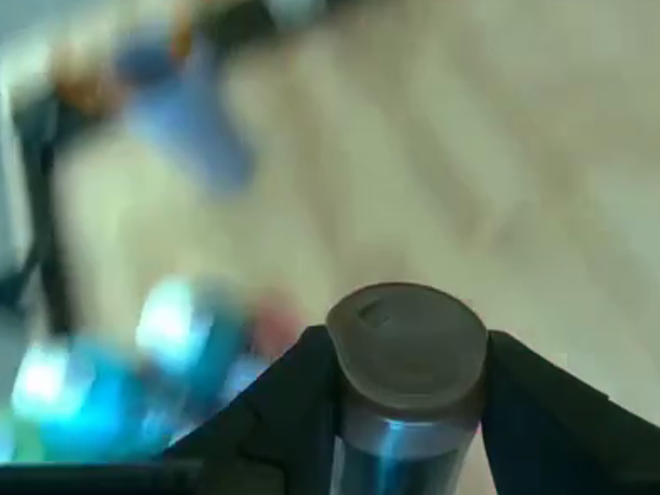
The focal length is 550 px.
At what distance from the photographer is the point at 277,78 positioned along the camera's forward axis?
0.518 m

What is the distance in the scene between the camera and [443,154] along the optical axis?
1.438 ft

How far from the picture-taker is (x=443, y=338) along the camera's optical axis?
0.099m

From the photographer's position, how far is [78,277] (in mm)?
489

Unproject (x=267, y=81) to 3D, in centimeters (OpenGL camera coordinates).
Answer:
(-5.8, 15.6, -52.0)

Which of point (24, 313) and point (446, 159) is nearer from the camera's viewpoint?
point (446, 159)

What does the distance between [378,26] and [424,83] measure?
0.084m

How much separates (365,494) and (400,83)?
423 millimetres

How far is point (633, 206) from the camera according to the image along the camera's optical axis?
37.9 centimetres

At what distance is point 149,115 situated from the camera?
1.270 ft

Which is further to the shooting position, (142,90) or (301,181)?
(301,181)

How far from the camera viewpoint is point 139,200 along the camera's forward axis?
505 mm

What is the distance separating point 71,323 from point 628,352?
0.428 m

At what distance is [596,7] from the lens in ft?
1.484

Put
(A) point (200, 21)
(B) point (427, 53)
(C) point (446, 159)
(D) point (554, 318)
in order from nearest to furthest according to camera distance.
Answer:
(D) point (554, 318) < (C) point (446, 159) < (B) point (427, 53) < (A) point (200, 21)

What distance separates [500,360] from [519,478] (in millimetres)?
18

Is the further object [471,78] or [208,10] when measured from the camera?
[208,10]

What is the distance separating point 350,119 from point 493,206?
0.492ft

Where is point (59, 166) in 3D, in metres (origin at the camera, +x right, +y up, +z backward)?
(-0.265, 0.079, -0.549)

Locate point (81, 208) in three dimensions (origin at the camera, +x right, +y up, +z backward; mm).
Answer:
(-231, 36, -520)

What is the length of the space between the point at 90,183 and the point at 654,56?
0.504 metres

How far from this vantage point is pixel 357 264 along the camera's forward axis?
1.385 feet

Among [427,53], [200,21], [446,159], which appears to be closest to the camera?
[446,159]
